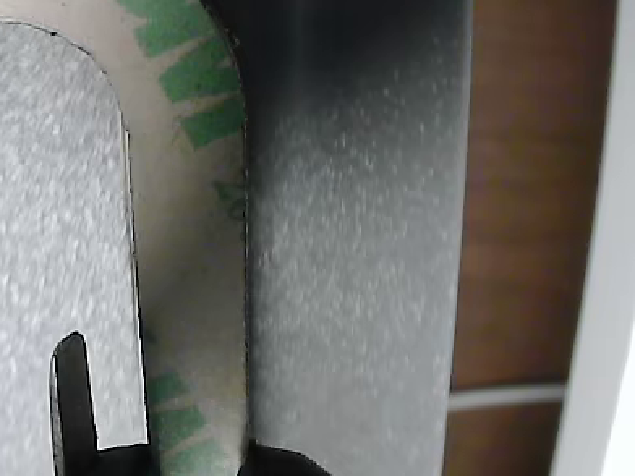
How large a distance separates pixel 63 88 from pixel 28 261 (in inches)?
1.12

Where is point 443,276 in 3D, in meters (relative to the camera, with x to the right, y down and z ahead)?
(0.020, 0.006, 0.175)

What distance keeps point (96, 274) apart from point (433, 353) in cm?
5.6

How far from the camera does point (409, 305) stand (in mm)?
177

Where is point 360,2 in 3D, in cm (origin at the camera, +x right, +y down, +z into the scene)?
(0.6, -3.2, 15.1)

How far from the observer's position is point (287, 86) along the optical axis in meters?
0.156

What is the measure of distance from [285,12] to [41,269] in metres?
0.053

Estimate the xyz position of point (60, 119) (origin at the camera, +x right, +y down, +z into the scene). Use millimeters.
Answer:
(-36, -17, 153)

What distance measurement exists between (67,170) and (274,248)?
0.033 m

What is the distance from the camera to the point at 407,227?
0.556 ft

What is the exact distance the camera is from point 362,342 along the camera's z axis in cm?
17.9

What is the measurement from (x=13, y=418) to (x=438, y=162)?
0.261 ft

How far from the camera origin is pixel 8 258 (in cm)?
16.2

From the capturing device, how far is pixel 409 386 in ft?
0.604

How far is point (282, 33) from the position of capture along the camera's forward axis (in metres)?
0.152

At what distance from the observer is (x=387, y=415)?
0.186 metres

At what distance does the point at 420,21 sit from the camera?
15.4 cm
